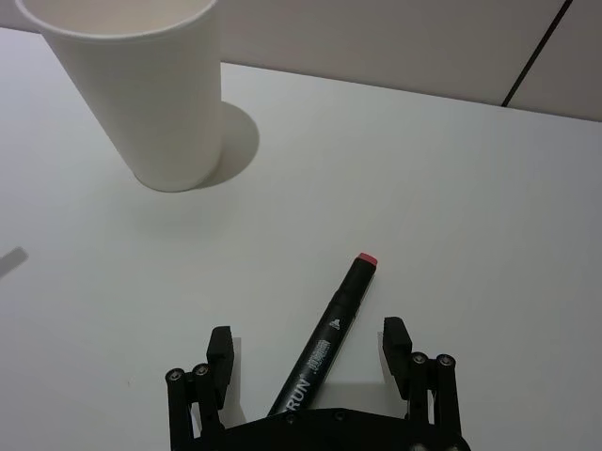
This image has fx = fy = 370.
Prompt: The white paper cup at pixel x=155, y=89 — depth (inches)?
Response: 6.7 inches

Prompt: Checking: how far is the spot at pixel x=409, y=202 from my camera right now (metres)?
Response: 0.250 metres

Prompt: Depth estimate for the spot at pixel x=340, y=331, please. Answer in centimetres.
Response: 18.5 centimetres

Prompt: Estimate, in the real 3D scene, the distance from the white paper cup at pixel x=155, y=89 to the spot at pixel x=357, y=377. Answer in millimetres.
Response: 174 millimetres

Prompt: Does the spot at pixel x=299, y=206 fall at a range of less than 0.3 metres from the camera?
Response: Yes

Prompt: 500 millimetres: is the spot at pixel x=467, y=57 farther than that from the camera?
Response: No

